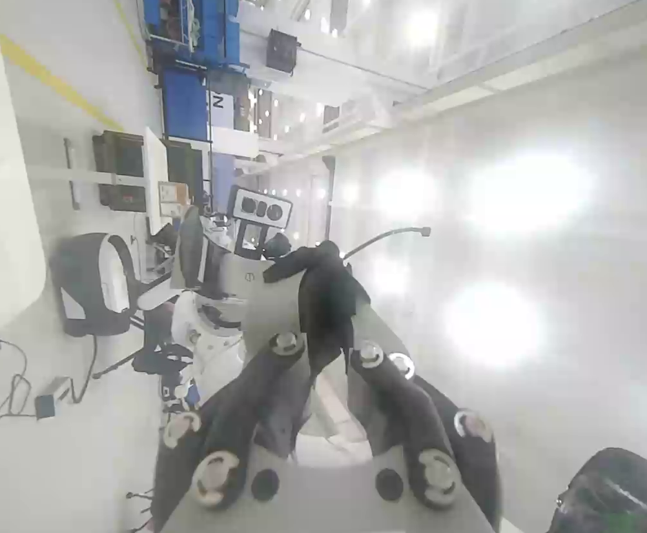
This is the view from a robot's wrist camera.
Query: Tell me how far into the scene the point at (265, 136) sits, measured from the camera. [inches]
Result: About 296.6 inches.
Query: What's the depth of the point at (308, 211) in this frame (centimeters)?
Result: About 778.9 centimeters.
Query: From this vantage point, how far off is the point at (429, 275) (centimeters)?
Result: About 557.6 centimeters.
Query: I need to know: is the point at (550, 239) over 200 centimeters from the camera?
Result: Yes.
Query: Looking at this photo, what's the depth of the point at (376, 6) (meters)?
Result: About 5.899 meters.
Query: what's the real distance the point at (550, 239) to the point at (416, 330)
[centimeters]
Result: About 280.4 centimeters.
